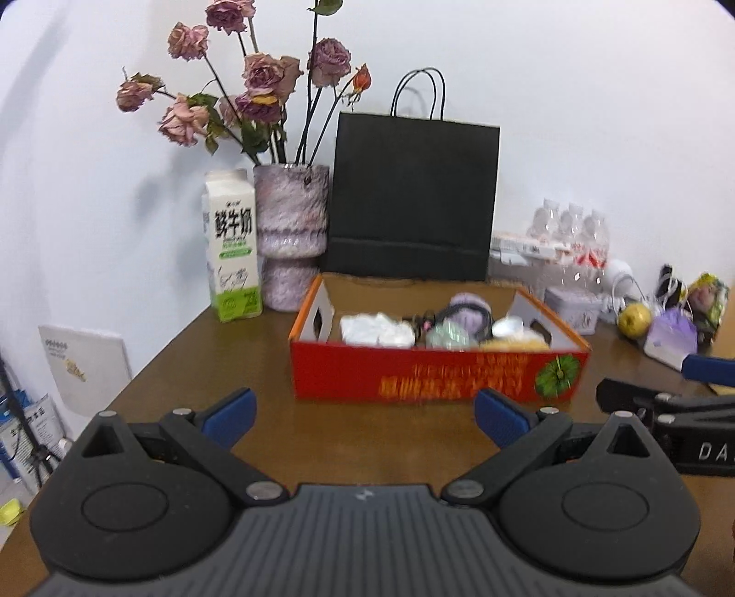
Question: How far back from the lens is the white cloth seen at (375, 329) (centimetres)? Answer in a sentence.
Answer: The distance between the lens and the white cloth seen at (375, 329) is 39.1 centimetres.

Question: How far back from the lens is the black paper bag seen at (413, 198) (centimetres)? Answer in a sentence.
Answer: The distance between the lens and the black paper bag seen at (413, 198) is 49.9 centimetres.

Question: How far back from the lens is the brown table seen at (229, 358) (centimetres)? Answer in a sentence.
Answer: The distance between the lens and the brown table seen at (229, 358) is 41.0 centimetres.

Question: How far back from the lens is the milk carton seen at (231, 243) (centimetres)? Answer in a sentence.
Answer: The distance between the lens and the milk carton seen at (231, 243) is 48.1 centimetres.

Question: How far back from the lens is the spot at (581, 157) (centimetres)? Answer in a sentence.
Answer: The distance between the lens and the spot at (581, 157) is 55.5 centimetres.

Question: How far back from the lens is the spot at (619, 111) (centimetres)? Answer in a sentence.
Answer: The distance between the lens and the spot at (619, 111) is 50.5 centimetres.

